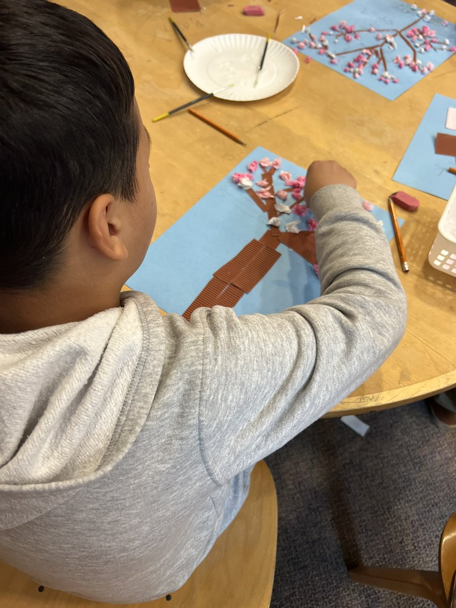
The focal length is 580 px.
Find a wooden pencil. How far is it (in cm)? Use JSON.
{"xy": [398, 236], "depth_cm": 90.2}
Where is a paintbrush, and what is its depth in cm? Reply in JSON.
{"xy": [190, 103], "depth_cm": 106.6}
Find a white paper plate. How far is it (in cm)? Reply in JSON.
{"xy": [240, 67], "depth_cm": 112.7}
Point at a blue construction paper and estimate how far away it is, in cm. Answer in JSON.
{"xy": [222, 244], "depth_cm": 91.3}
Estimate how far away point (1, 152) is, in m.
0.51
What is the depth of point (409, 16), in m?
1.23
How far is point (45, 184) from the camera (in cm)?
53.3
